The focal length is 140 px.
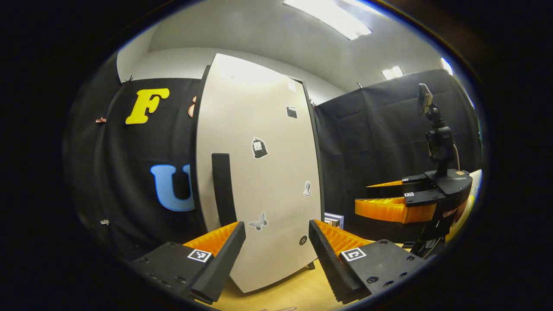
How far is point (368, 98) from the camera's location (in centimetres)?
98.8

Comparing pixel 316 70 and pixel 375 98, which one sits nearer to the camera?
pixel 375 98

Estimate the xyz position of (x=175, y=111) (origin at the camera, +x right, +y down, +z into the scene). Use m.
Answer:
(-0.653, -0.335, 0.678)

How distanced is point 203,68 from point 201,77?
0.164m

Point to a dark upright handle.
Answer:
(223, 190)

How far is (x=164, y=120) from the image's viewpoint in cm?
62.8

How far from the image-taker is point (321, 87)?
1.612 metres

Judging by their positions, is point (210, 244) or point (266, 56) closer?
point (210, 244)

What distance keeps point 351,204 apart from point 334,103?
121.0cm

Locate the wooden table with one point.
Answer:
(298, 291)

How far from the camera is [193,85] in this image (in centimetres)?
77.9

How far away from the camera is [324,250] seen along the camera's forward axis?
8.2 cm

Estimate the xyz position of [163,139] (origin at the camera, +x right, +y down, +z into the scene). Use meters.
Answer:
(-0.658, -0.116, 0.613)

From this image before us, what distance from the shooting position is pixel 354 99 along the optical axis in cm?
110.5

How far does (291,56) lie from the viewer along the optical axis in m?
1.345

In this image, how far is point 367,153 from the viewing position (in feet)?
3.425

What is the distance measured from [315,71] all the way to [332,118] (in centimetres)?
93.0

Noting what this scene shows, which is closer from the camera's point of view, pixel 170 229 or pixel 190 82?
pixel 170 229

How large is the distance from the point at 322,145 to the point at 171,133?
4.554 feet
